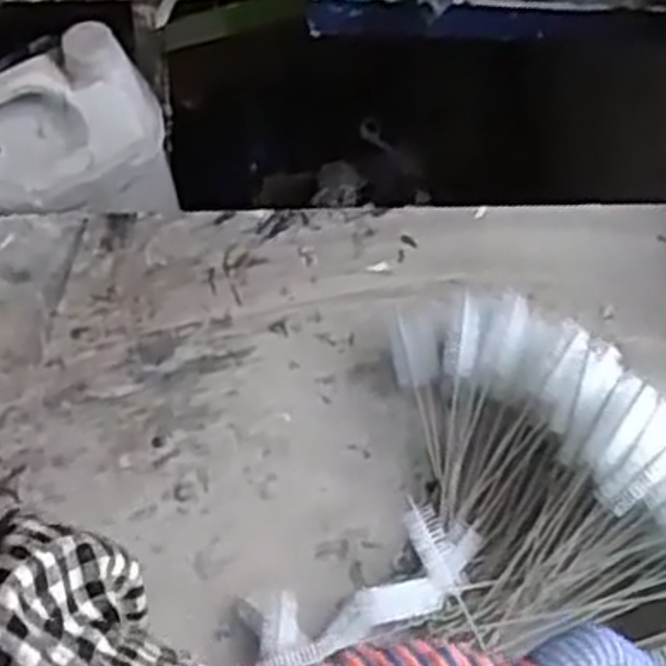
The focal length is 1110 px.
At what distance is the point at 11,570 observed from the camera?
0.288m

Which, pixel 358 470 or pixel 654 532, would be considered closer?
pixel 654 532

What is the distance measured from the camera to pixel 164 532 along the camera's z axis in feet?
2.258

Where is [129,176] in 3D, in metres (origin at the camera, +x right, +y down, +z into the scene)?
(-0.177, -0.137, 0.962)

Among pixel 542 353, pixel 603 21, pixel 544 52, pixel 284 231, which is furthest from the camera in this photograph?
pixel 544 52

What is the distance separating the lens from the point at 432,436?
2.360ft

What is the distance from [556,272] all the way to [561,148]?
0.485m

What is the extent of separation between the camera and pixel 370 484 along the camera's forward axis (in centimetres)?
70.8

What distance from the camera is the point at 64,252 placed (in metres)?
0.761

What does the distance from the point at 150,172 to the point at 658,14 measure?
1.444ft

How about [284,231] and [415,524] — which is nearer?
[415,524]

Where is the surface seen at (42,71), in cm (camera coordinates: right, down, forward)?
(-24.1, -21.7, 91.1)

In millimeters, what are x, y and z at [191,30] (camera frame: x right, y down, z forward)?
(-136, -292, 1064)

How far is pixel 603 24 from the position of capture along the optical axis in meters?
0.863

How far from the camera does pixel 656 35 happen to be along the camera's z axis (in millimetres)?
897

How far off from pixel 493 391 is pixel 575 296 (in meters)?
0.128

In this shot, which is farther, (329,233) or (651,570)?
(329,233)

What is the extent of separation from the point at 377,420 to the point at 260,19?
48.9 cm

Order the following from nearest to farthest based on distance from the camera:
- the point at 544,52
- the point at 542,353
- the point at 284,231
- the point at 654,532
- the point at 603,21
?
the point at 654,532 → the point at 542,353 → the point at 284,231 → the point at 603,21 → the point at 544,52

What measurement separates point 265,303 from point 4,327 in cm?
17.7

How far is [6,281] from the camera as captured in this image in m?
0.749

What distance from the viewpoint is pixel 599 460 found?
61.3 cm

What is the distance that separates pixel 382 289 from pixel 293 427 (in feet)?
0.391
